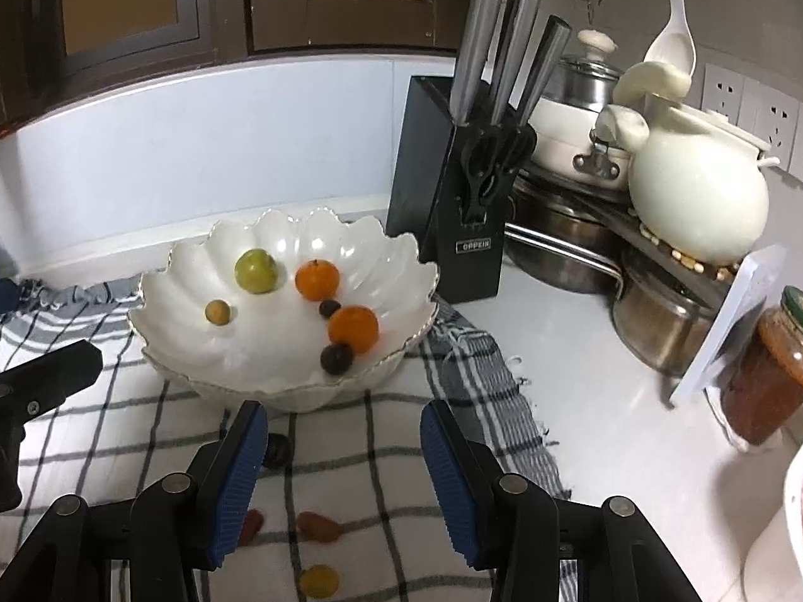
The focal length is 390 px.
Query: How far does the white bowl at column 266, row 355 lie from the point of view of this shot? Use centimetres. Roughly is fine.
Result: 35 centimetres
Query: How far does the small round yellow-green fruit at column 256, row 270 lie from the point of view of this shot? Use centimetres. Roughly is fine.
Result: 41 centimetres
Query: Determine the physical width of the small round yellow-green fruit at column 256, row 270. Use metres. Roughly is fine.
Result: 0.05 metres
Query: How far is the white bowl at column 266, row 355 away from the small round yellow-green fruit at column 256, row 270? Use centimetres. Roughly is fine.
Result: 10 centimetres
